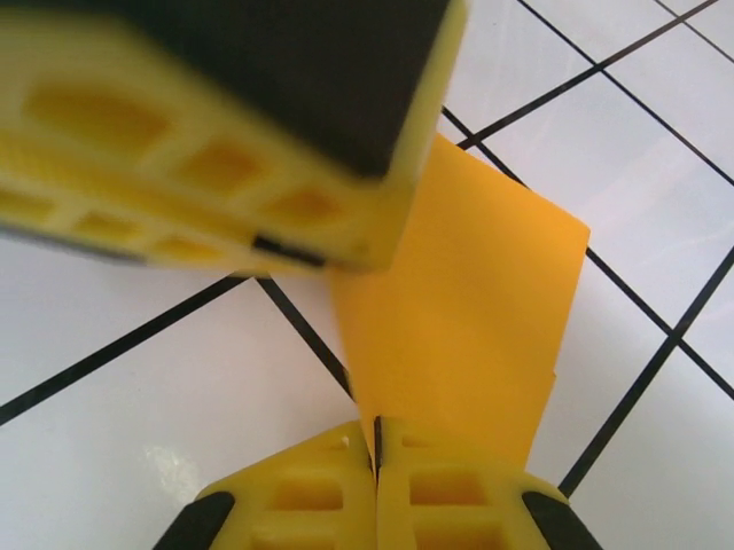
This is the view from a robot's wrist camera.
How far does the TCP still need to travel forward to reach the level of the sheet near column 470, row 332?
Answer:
Counting only the direction the gripper points, the sheet near column 470, row 332 is ahead of the jaw tips by 4.4 cm.
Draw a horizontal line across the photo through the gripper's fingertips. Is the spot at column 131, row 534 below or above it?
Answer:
In the photo, the spot at column 131, row 534 is below the gripper's fingertips.
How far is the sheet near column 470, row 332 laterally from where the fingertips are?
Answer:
The sideways correction needed to align the end effector with the sheet near column 470, row 332 is 2.8 cm right.
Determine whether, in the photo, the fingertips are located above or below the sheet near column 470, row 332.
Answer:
In the photo, the fingertips are below the sheet near column 470, row 332.
